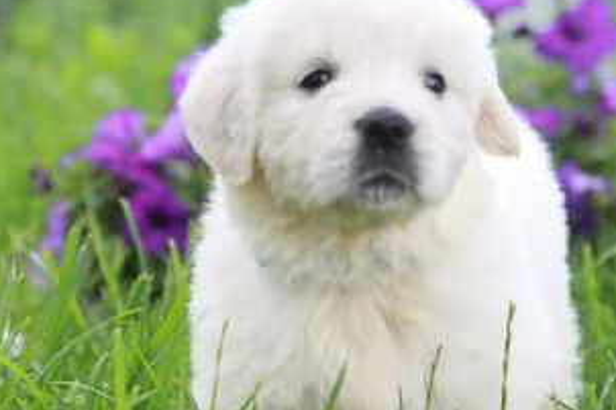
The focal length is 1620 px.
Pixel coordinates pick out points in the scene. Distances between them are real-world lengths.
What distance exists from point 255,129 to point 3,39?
6.14 meters

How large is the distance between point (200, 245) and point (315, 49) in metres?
0.52

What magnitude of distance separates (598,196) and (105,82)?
2026 mm

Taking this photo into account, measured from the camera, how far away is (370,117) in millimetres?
2548

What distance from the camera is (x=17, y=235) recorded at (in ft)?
13.0

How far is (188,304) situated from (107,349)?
204 mm

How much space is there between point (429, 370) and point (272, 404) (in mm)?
262

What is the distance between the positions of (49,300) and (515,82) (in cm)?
236

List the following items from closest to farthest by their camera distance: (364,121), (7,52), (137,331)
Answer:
(364,121) < (137,331) < (7,52)

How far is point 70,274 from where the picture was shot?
3.05 m

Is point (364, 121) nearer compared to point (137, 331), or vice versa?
point (364, 121)

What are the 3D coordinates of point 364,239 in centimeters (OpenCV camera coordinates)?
(9, 6, 272)

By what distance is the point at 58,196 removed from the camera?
4442mm

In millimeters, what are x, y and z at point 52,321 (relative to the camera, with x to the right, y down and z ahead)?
(-487, 221, 3074)

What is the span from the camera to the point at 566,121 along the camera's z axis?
4.99m

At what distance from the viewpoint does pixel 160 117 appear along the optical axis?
5.52 m

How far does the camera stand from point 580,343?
3756 millimetres

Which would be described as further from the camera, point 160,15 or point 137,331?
point 160,15

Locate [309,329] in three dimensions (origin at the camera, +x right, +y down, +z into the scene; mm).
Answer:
(2, 204, 2666)

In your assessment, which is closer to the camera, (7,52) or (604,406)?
(604,406)

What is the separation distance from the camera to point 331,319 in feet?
8.80

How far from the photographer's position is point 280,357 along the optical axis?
8.61 ft

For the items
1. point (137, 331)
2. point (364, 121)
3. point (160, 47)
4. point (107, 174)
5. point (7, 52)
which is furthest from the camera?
point (7, 52)
